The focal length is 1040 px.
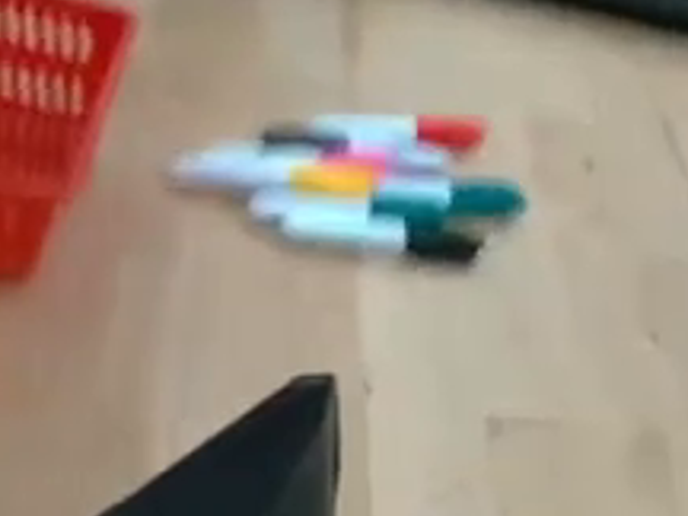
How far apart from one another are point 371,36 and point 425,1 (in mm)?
59

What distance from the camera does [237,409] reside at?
36.1 centimetres

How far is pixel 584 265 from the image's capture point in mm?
460

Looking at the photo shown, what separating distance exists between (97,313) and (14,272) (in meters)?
0.032

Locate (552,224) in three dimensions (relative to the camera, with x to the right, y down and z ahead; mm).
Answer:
(97, -16, 474)

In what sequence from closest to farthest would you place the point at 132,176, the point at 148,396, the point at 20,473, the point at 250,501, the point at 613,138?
the point at 250,501, the point at 20,473, the point at 148,396, the point at 132,176, the point at 613,138

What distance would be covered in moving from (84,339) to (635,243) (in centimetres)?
25.8

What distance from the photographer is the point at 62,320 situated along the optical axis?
1.205 ft

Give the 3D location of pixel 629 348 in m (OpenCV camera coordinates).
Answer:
(0.121, 0.038, 0.430)

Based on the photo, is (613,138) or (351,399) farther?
(613,138)

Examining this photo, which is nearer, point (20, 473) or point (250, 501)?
point (250, 501)

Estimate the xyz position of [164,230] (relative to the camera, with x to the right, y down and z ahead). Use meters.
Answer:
(-0.069, -0.011, 0.408)

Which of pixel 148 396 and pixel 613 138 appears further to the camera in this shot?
pixel 613 138

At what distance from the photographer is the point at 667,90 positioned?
1.927ft

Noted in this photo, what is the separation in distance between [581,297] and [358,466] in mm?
143

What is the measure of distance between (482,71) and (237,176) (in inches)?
7.09

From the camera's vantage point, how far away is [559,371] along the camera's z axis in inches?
16.18

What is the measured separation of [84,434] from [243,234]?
11.3 centimetres

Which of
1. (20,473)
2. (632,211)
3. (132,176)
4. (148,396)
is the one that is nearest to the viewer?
(20,473)

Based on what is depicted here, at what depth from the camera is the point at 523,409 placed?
393mm

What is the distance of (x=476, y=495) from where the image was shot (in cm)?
36.0

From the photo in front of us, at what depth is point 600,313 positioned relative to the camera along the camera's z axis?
17.36 inches

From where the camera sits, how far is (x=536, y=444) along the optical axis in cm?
38.2
